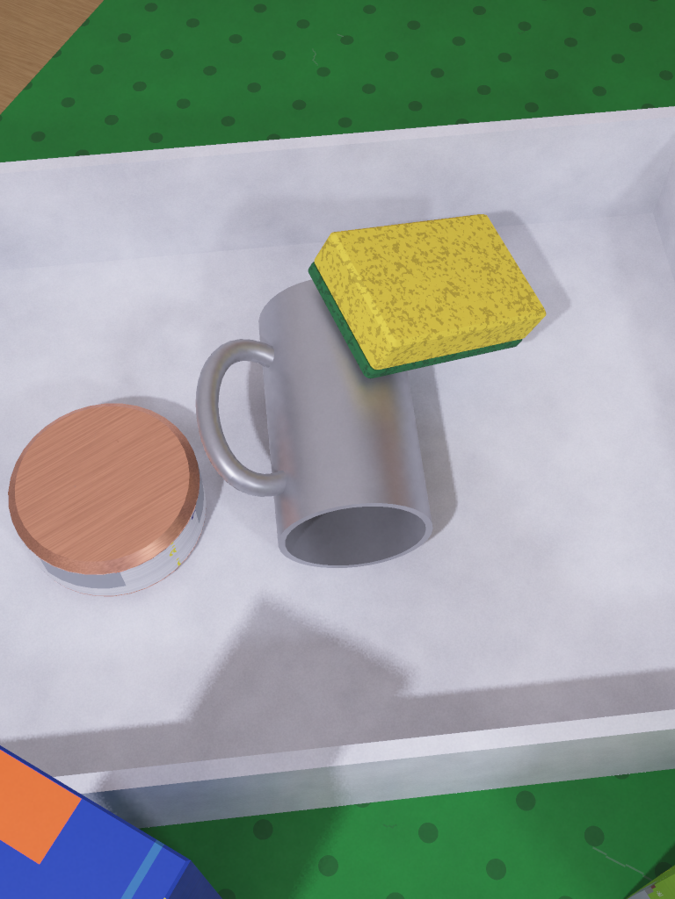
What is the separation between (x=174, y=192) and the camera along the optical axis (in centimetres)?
55.2

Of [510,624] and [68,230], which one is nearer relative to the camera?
[510,624]

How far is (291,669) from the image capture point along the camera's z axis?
0.49 meters

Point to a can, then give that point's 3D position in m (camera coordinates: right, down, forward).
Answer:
(108,499), at (-0.100, 0.022, 0.486)

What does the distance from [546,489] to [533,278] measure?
124 mm

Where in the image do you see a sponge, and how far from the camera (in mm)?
(424,292), 480 mm

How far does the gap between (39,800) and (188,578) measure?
0.776 ft

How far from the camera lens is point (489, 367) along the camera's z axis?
1.835 ft

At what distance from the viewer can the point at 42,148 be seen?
635 mm

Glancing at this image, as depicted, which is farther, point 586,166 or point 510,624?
point 586,166

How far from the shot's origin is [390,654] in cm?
48.8

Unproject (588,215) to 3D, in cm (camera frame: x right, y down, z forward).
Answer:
(13.6, -12.7, 60.2)

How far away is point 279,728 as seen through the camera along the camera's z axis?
0.47m

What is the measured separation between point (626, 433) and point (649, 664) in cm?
11.6

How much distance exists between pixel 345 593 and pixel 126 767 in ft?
0.40

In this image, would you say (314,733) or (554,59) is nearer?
(314,733)

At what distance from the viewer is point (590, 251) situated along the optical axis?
59.4 cm

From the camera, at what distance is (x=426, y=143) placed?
0.54 meters

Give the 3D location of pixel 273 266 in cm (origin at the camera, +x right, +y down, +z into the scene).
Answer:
(-3.4, -9.7, 59.0)
